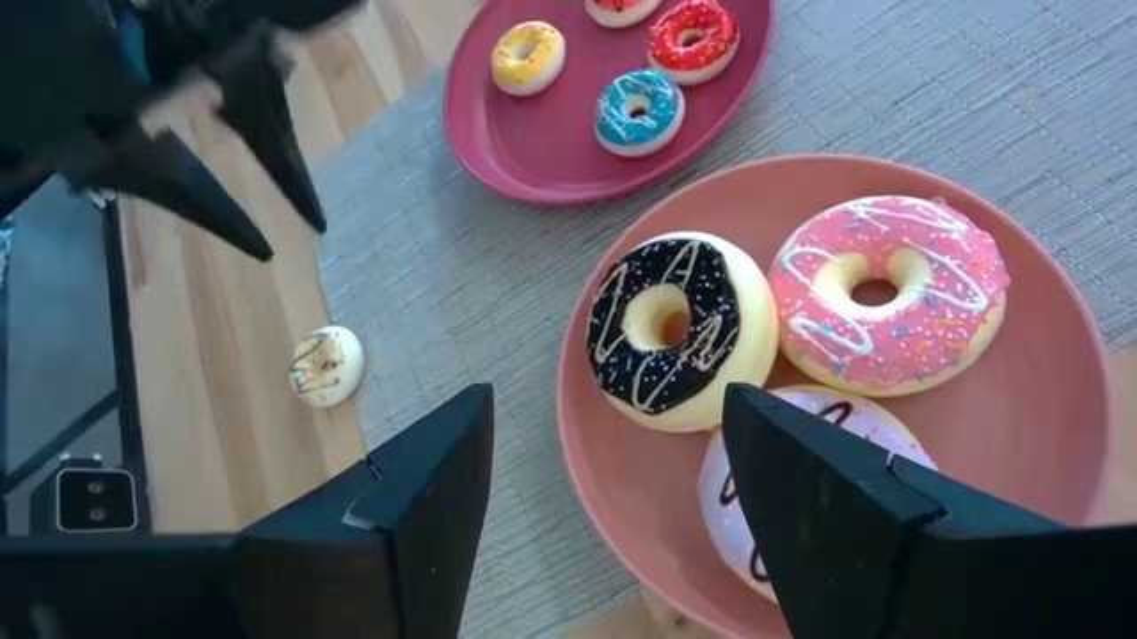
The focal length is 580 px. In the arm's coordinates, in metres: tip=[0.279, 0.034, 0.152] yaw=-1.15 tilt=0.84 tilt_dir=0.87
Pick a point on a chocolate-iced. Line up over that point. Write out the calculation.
Chocolate-iced: pixel (681, 332)
Where the gripper would land: (756, 487)
Gap right in the picture: about -0.016 m
Gap up in the picture: about 0.058 m
Picture right, in the arm's axes = (cos(yaw), sin(yaw)) = (cos(-1.15), sin(-1.15)) = (0.408, -0.913)
Picture up, in the arm's axes = (-sin(yaw), cos(yaw)) = (0.913, 0.408)
Move = gap right * picture right + gap up * picture up = -0.016 * (0.408, -0.913) + 0.058 * (0.913, 0.408) = (0.046, 0.038) m
Target = tip + move = (0.279, 0.034) + (0.046, 0.038) = (0.325, 0.072) m
Distance to move = sqrt(0.046^2 + 0.038^2) = 0.060 m
Lined up before moving (within 0.02 m)? 0.060 >= 0.02, so no
